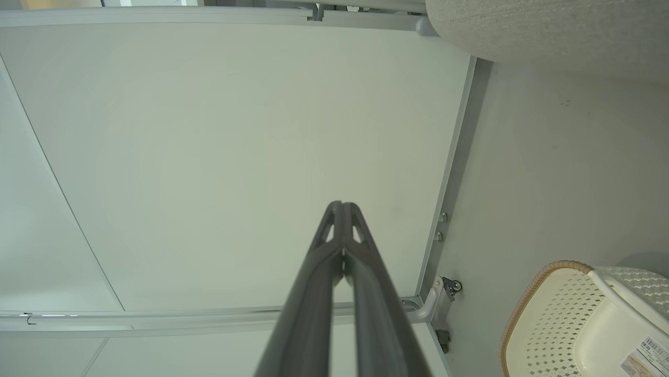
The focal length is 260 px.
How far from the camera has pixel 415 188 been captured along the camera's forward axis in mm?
626

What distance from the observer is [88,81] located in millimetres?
461

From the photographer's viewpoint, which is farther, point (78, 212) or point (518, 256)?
point (78, 212)

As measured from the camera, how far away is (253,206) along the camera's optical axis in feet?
1.98

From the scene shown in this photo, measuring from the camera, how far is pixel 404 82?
516mm

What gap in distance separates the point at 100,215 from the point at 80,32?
408 mm

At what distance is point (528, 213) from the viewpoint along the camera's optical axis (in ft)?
1.44

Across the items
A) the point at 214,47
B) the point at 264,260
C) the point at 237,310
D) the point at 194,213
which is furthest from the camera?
the point at 237,310

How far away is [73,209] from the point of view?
602 millimetres

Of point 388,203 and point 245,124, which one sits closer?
point 245,124

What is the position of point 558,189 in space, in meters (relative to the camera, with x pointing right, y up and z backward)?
(0.338, -0.002, -0.380)

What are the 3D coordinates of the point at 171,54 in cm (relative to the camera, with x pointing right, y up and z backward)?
(-29.4, 23.9, -44.5)

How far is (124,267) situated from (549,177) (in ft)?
3.29

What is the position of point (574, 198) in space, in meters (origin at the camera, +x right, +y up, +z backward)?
(0.344, -0.014, -0.360)

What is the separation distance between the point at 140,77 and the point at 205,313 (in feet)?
2.34

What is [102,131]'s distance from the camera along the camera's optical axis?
19.51 inches

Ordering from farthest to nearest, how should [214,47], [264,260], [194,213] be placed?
[264,260] > [194,213] > [214,47]

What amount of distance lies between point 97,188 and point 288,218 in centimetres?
43.5

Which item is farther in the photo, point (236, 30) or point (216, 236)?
point (216, 236)

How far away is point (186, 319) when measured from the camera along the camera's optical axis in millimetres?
814

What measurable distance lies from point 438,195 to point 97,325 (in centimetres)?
112.7

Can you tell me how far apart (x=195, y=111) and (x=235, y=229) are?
289 millimetres

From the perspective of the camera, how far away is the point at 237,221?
61.9 cm
